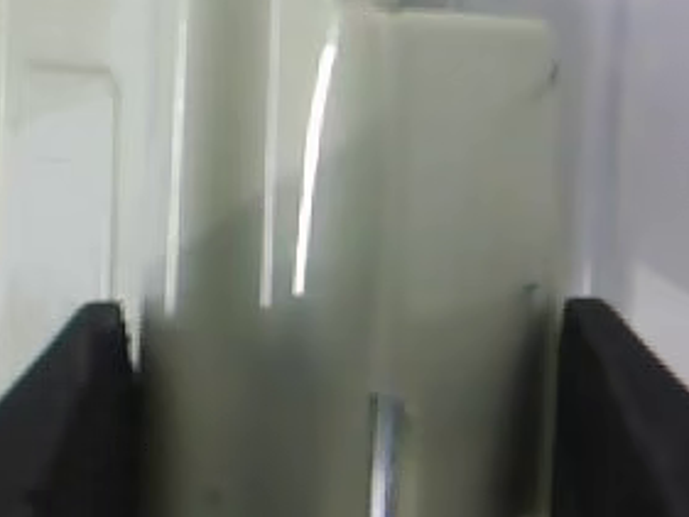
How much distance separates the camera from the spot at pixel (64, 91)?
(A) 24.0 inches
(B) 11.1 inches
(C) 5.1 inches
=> C
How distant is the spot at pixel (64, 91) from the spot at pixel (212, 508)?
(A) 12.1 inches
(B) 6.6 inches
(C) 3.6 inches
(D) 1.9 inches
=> D
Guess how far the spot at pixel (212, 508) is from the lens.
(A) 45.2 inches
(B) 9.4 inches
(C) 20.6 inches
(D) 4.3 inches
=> D
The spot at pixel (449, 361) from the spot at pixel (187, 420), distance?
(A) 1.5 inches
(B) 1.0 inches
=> B
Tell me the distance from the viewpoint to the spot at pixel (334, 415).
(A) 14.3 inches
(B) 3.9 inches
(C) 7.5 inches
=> B
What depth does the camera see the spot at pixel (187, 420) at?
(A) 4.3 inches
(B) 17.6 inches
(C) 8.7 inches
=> A
